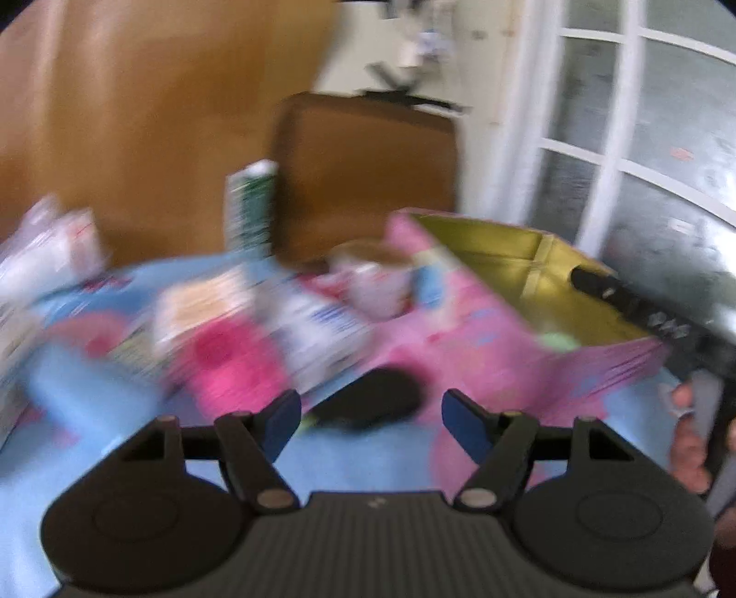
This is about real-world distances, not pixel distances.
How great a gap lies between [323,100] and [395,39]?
17.7 cm

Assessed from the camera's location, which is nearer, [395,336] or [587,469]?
[587,469]

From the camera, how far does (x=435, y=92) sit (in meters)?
0.519

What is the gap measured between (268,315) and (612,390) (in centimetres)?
33.8

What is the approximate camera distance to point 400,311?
34.8 cm

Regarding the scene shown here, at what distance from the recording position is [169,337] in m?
0.206

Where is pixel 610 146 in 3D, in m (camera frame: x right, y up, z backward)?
(0.400, 0.291, -0.432)

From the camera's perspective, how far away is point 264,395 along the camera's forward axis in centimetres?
19.1

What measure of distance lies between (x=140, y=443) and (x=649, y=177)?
657 mm

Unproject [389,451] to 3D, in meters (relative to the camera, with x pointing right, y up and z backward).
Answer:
(0.008, -0.085, -0.204)

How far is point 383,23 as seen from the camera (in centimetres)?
40.4

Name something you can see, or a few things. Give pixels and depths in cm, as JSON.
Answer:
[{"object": "blue table", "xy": [381, 465], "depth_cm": 19.4}]

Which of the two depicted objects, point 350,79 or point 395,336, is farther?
point 350,79

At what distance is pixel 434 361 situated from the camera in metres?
0.287

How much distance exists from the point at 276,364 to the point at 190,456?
12.0 cm

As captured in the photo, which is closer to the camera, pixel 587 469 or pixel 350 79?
pixel 587 469

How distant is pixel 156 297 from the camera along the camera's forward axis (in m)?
0.312

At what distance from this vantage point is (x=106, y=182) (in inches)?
13.32
